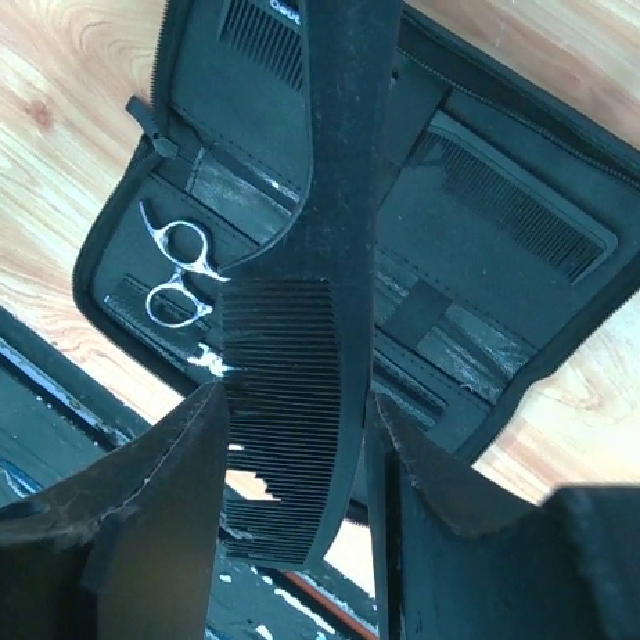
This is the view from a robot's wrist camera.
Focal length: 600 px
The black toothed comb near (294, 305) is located 2.6cm from the end effector's fingertips.
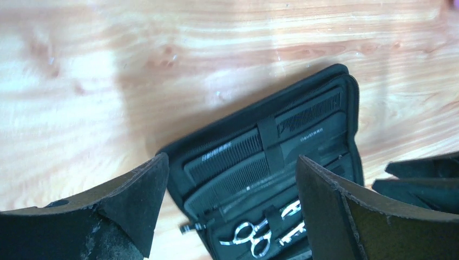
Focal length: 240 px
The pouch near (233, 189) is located 10.9cm from the end effector's fingertips.
